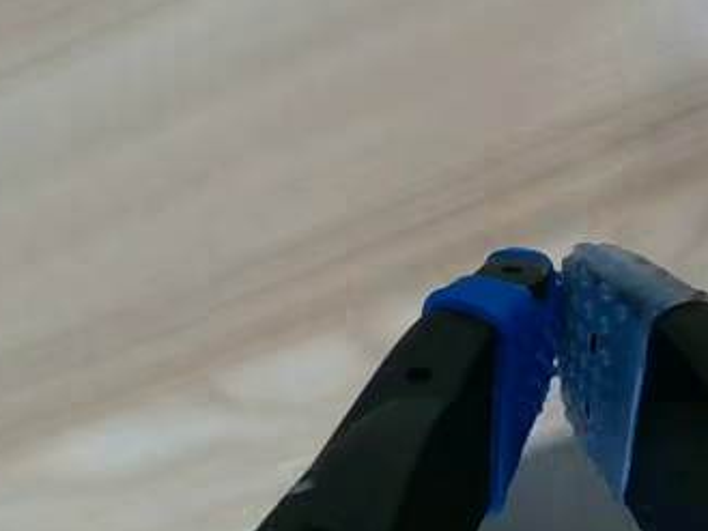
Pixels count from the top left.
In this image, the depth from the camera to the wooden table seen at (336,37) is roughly 189 mm.
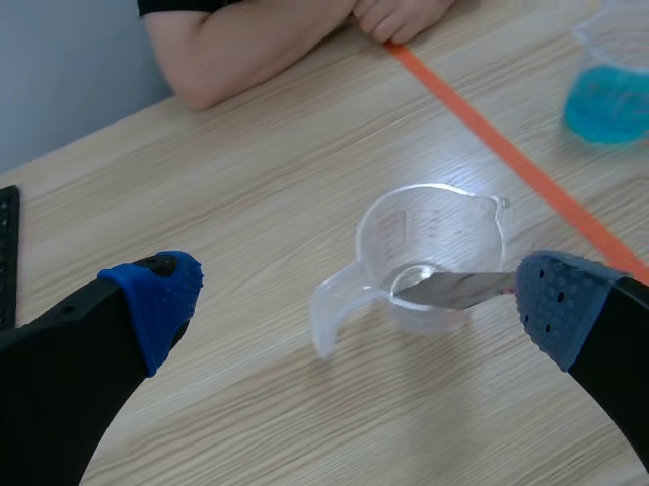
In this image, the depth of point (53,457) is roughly 66 mm.
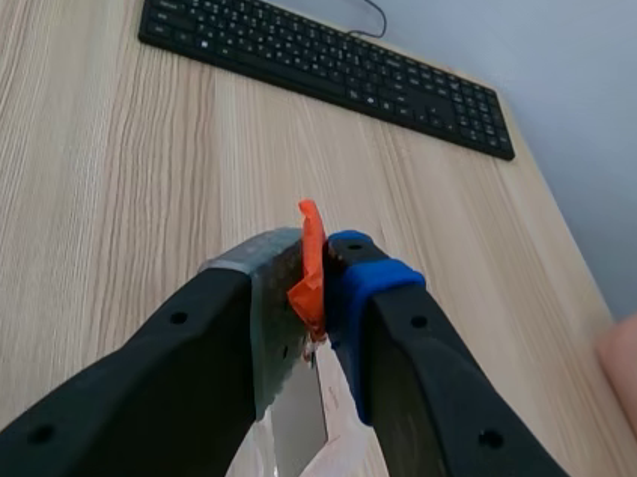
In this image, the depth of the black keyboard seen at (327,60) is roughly 603 mm.
